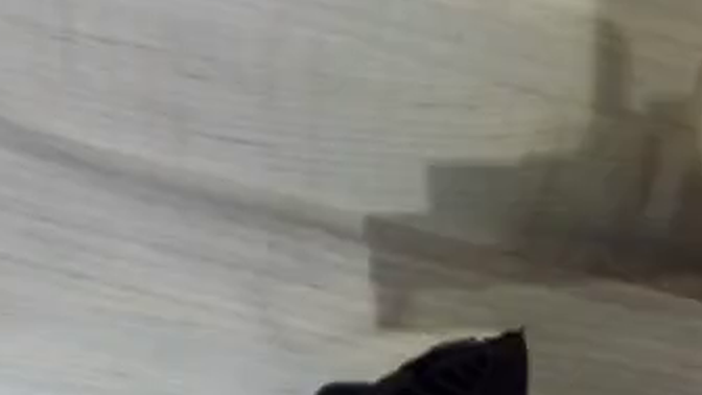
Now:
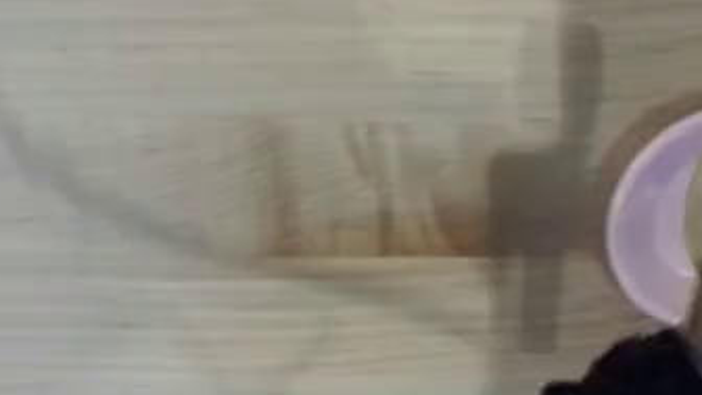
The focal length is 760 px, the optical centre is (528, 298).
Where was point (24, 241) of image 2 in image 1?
[232, 165]
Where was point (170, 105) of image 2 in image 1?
[468, 59]
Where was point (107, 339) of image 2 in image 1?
[284, 295]
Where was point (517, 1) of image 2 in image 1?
out of view
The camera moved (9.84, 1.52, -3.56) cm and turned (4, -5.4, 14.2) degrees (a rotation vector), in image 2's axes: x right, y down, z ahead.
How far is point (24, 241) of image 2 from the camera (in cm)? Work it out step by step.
In image 1: (232, 165)
Lens distortion: small
Without the rotation = (232, 165) rotated by (-4, 5.4, -14.2) degrees = (297, 287)
Shift in x = 297 - 24 = 273 px
Pixels from centre = 297 - 528 = -231 px
Depth = (focal length * move right - pixels from centre * move ahead) / shift = (760 * 9.84 - (-231) * (-3.56)) / 273 = (7478.4 - 822.36) / 273 = 6656.04 / 273 = 24.4 cm
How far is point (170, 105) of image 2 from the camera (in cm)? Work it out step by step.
In image 1: (468, 59)
Lens distortion: small
Without the rotation = (468, 59) rotated by (-4, 5.4, -14.2) degrees = (491, 130)
Shift in x = 491 - 170 = 321 px
Pixels from centre = 491 - 528 = -37 px
Depth = (focal length * move right - pixels from centre * move ahead) / shift = (760 * 9.84 - (-37) * (-3.56)) / 321 = (7478.4 - 131.72) / 321 = 7346.68 / 321 = 22.9 cm
